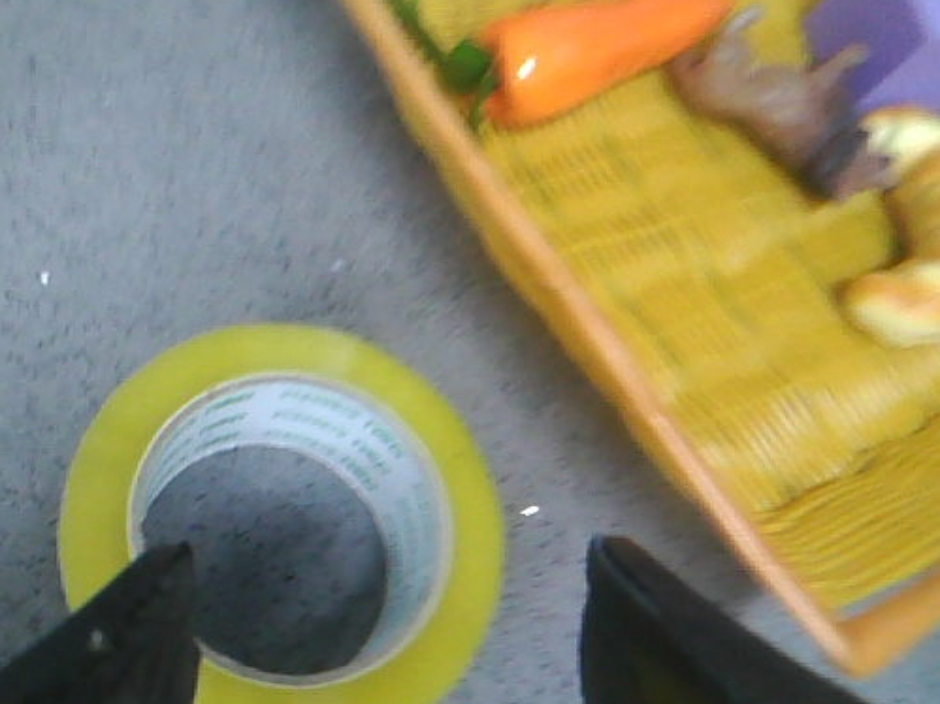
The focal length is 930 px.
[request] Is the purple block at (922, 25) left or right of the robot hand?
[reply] right
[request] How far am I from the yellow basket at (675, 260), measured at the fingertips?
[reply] 0.273 m
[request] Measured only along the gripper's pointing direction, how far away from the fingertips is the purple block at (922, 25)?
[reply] 0.305 m
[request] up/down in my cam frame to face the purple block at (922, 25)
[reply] up
